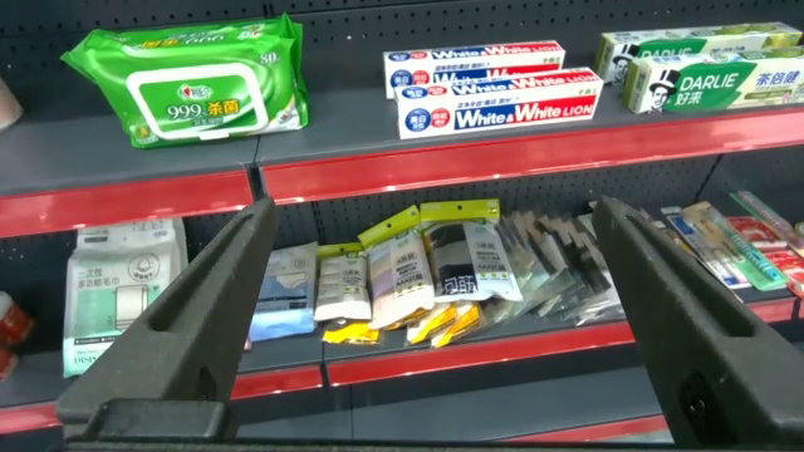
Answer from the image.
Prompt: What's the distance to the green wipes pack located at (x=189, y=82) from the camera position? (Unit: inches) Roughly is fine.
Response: 15 inches

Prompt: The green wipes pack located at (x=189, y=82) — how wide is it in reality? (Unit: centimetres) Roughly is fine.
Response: 11 centimetres

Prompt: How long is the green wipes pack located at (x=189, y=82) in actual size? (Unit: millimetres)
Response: 185 millimetres

